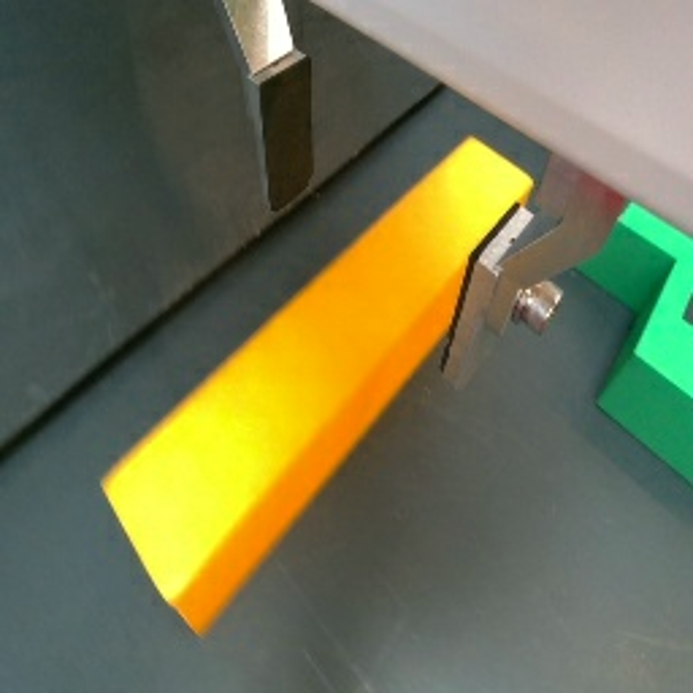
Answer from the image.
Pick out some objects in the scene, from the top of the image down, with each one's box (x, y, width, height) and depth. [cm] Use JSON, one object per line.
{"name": "yellow rectangular block", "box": [103, 141, 428, 492], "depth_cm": 12.7}
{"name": "green plastic block", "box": [582, 206, 111, 276], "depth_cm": 19.9}

